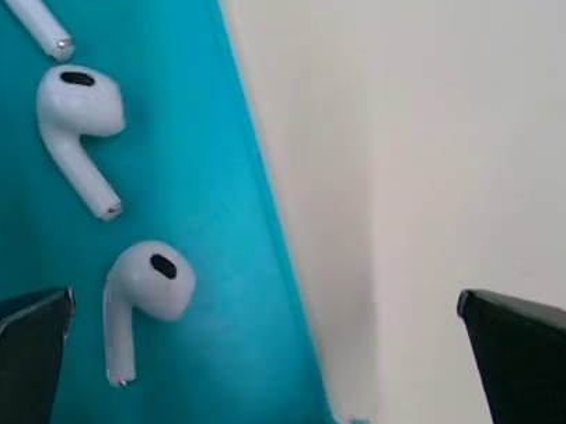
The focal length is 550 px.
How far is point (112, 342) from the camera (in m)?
0.129
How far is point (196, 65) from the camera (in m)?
0.146
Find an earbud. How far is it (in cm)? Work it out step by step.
Pixel: (79, 101)
Edges: (80, 67), (80, 195)
Size in the image = 195 − 67 = 128 px
Actual size ≈ 3.1 cm
Distance from the camera = focal length × actual size ÷ size in the image = 550 × 3.1 ÷ 128 = 13.3 cm
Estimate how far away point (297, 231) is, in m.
0.151
